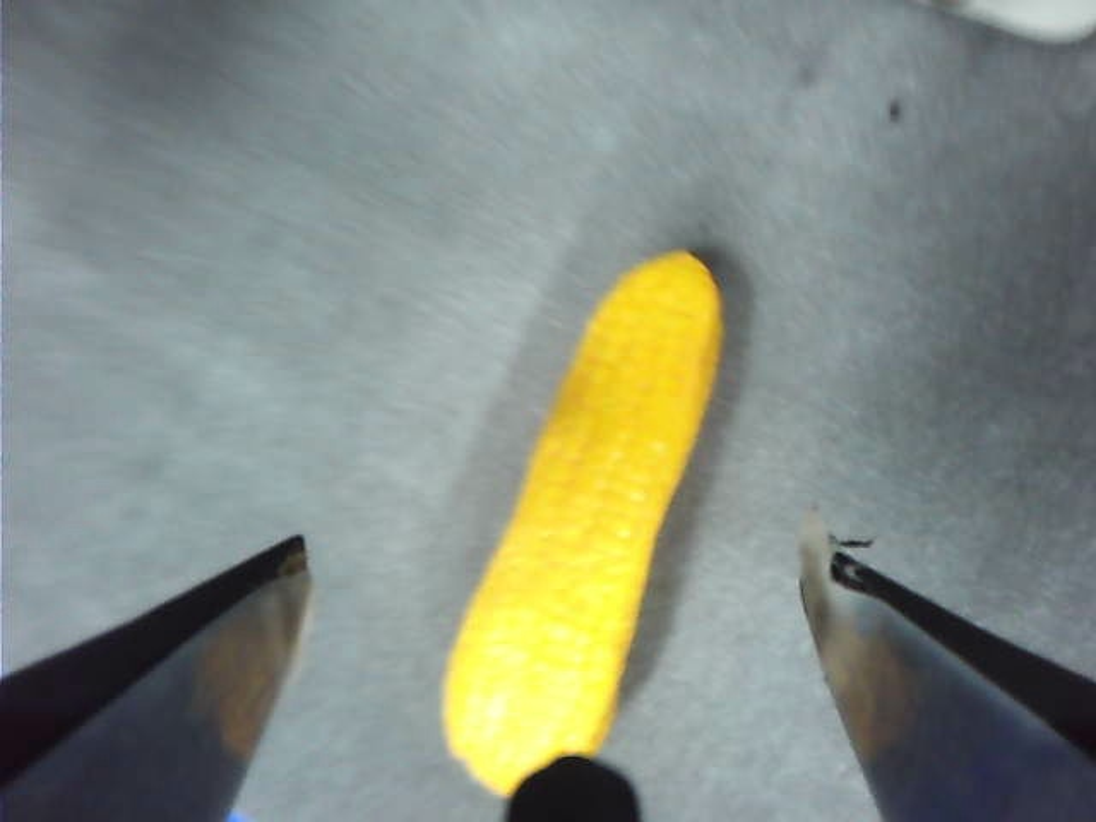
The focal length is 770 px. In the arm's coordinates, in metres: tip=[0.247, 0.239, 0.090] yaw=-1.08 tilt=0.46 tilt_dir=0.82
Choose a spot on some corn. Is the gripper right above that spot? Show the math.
Corn: at (538, 658)
Where the gripper would land: (589, 533)
Offset right in the image ≈ -0.011 m
Offset up in the image ≈ -0.028 m
Image right, in the arm's axes = (cos(yaw), sin(yaw)) = (cos(-1.08), sin(-1.08)) = (0.471, -0.882)
Image up, in the arm's axes = (-sin(yaw), cos(yaw)) = (0.882, 0.471)
Move = offset right × image right + offset up × image up = -0.011 × (0.471, -0.882) + (-0.028) × (0.882, 0.471) = (-0.030, -0.003) m
New position = tip + move = (0.247, 0.239) + (-0.030, -0.003) = (0.217, 0.236) m
Length of the move = √((-0.030)² + (-0.003)²) = 0.030 m
Lined up (within 0.02 m)? 0.030 ≥ 0.02, so no
